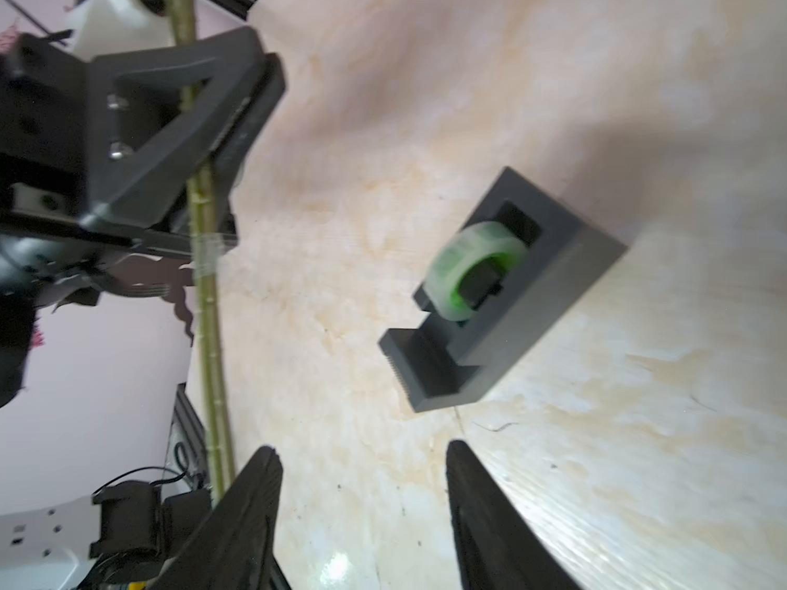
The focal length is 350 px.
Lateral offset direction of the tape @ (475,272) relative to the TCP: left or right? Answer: Right, judging by the image.
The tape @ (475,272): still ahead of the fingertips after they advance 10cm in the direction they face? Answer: No.
